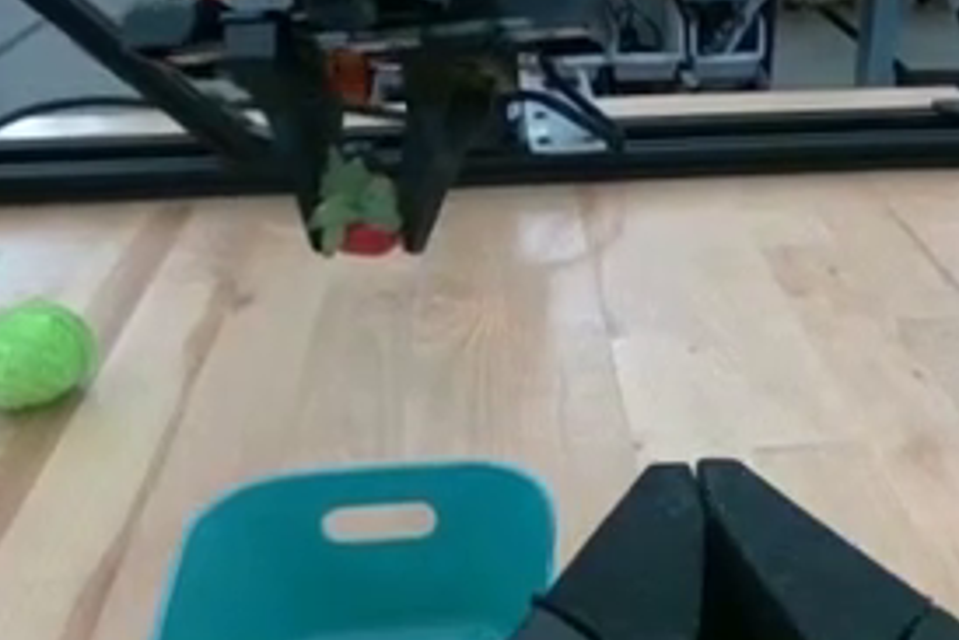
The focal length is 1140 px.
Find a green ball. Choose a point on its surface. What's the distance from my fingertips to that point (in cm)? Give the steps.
Where the fingertips would meet: pixel (688, 506), depth ≈ 10.9 cm
Green ball: pixel (33, 347), depth ≈ 47.6 cm
Ahead = object depth - fingertip depth = 47.6 - 10.9 = 36.7 cm
Right of the fingertips ≈ -23.9 cm
Down from the fingertips ≈ -0.4 cm
Distance = √(ahead² + right² + down²) = √(36.7² + (-23.9)² + (-0.4)²) = 43.8 cm
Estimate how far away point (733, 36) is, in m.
2.315
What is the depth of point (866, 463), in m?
0.451
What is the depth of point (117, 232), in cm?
66.4
